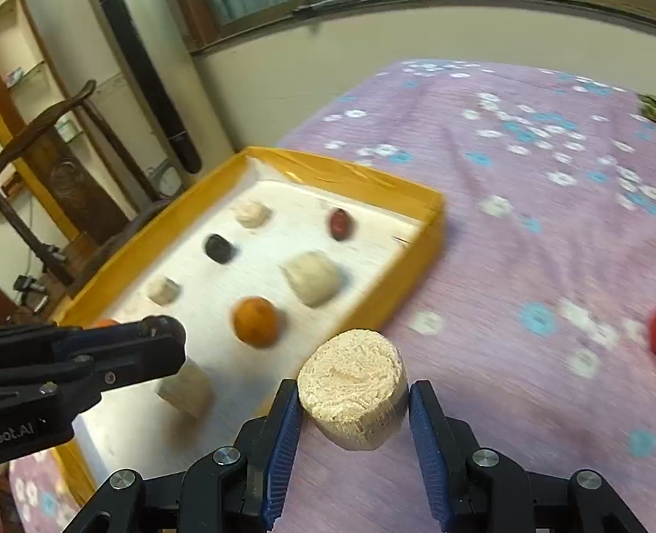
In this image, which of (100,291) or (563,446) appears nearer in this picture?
(563,446)

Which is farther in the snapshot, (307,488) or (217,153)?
(217,153)

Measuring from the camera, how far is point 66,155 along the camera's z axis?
0.710m

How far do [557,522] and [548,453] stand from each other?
10.5cm

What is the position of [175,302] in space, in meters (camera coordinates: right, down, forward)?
(-0.132, 0.029, 0.285)

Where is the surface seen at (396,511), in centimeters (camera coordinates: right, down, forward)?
(3.2, 11.8, 14.0)

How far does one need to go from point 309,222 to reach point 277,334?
112mm

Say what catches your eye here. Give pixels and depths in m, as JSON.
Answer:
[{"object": "purple flowered tablecloth", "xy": [555, 269], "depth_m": 0.205}]

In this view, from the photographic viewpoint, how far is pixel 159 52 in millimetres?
1386

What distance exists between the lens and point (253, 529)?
6.1 centimetres

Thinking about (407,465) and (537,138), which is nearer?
(407,465)

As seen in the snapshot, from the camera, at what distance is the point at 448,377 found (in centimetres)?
18.2

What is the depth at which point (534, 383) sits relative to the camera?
0.163 metres

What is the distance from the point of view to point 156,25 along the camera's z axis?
1.308m

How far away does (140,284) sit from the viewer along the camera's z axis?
31.4 centimetres

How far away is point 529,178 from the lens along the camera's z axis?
0.279 meters

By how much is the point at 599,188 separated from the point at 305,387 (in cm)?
30.6

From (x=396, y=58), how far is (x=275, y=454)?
1.414 meters
